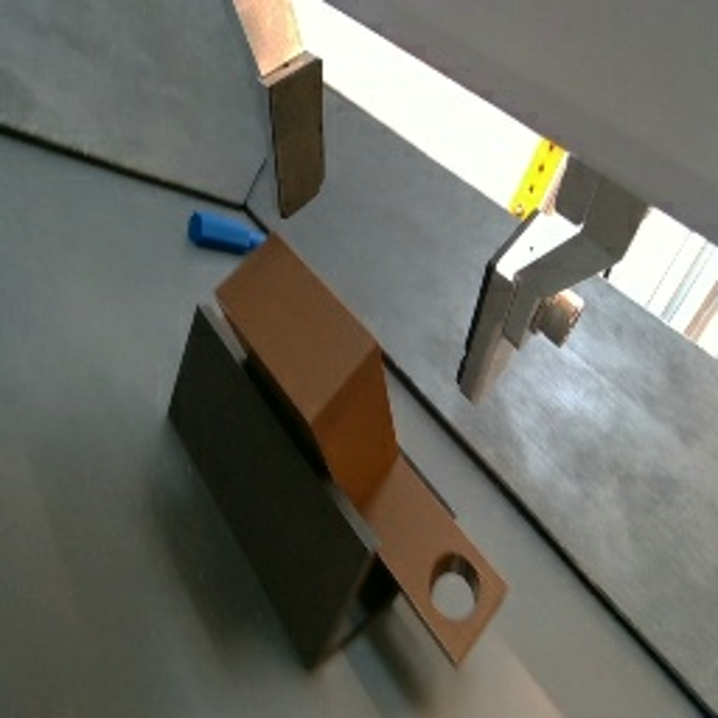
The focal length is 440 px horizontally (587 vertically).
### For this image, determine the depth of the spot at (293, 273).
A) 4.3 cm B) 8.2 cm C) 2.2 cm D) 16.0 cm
D

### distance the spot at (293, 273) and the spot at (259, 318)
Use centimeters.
1.8 cm

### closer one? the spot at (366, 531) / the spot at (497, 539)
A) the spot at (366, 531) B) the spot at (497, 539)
A

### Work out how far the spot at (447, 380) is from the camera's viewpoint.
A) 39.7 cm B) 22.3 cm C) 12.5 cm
A

